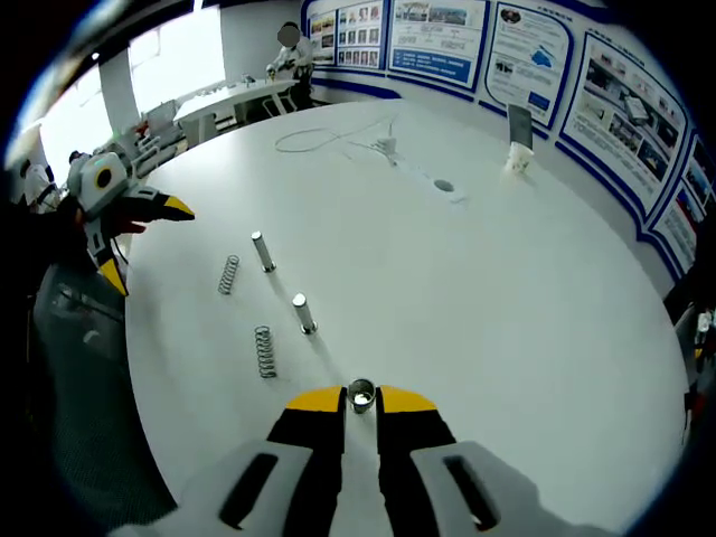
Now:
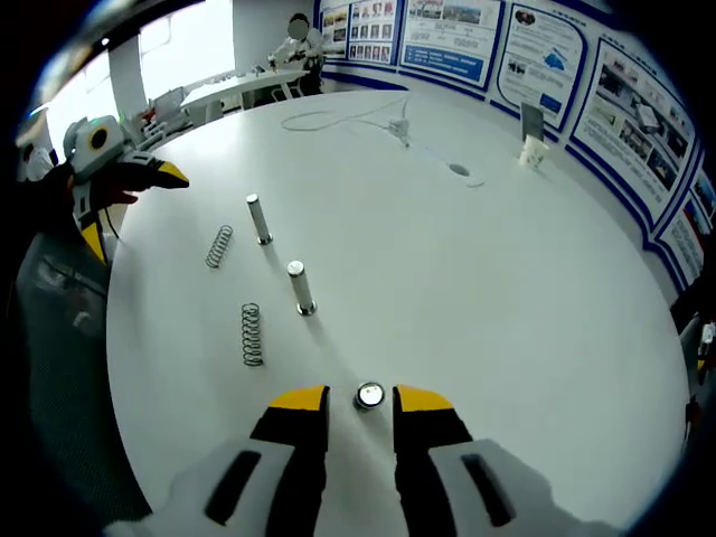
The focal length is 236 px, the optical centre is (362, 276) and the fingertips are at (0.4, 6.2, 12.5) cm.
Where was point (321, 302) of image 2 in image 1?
[321, 322]
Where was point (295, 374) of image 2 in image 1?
[305, 384]
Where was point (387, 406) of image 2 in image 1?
[374, 408]
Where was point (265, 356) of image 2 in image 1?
[277, 369]
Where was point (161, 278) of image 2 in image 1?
[177, 303]
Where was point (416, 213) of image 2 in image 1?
[403, 235]
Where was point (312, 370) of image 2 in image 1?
[319, 380]
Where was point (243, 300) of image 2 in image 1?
[255, 323]
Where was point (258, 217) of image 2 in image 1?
[263, 251]
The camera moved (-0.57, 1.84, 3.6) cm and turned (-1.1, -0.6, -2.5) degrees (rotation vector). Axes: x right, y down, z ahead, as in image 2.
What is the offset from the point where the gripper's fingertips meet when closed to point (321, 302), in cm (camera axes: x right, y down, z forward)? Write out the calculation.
In image 1: (321, 322)
Lens distortion: too large to triangulate
Depth by eye ≈ 20.2 cm
Right of the camera = (x - centre x) * depth / focal length = (321 - 362) * 20.2 / 236 = -3.5 cm
Down from the camera = (y - centre y) * depth / focal length = (302 - 276) * 20.2 / 236 = 2.2 cm
Offset = (right, down, depth) - fingertips = (-3.5, 2.2, 20.2) - (0.4, 6.2, 12.5) = (-3.9, -4.0, 7.7) cm
Between the fingers? no
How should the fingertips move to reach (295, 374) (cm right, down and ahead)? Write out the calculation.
In image 1: (305, 384)
Lens distortion: small
Corrected for the turn = (305, 384) rotated by (1.1, 0.6, 2.5) degrees = (304, 376)
Parallax in x = 304 - 295 = 9 px, too small to triangulate
Depth by eye ≈ 16.4 cm
Right of the camera ≈ -5.0 cm
Down from the camera ≈ 7.5 cm
Offset = (right, down, depth) - fingertips = (-5.0, 7.5, 16.4) - (0.4, 6.2, 12.5) = (-5.4, 1.3, 3.9) cm
Between the fingers? no
